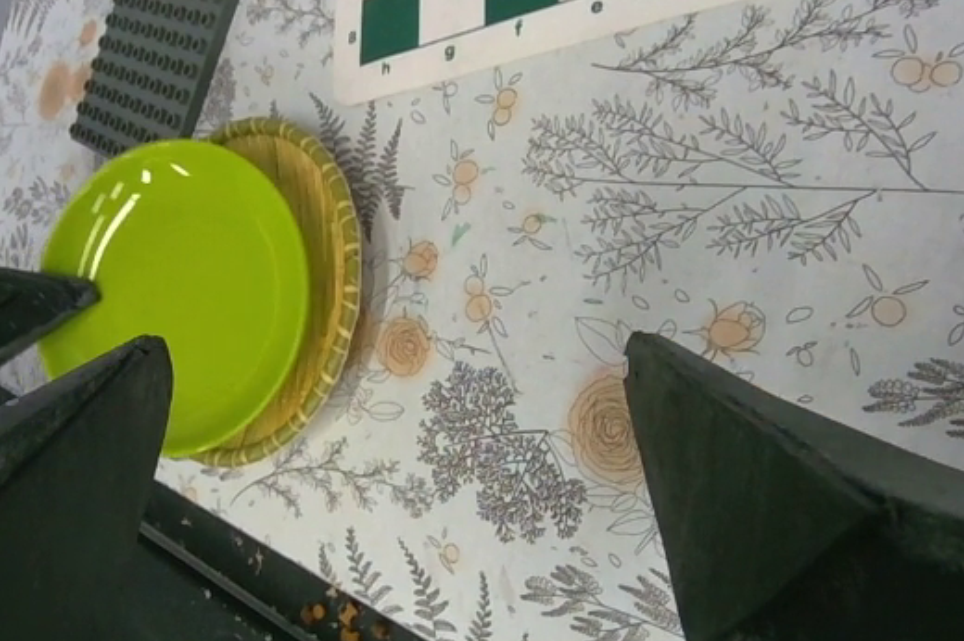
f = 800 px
What advance is still needed to bring the fingertips level with the dark studded baseplate, in cm? 34.9 centimeters
How far does the lime plate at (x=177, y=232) sit from the gripper fingertips, in cm? 28.7 centimeters
Camera view: the dark studded baseplate left or right of the gripper? Left
